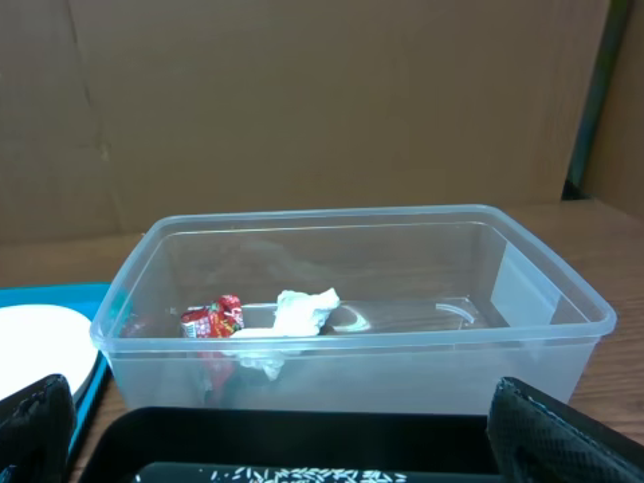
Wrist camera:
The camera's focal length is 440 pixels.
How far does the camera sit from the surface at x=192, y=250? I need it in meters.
0.396 m
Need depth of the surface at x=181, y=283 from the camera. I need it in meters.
0.402 m
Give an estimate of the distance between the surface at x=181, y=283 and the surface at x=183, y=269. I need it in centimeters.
1.5 cm
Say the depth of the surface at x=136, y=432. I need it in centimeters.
25.1 cm
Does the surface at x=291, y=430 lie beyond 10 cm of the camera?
yep
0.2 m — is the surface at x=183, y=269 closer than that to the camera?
nope
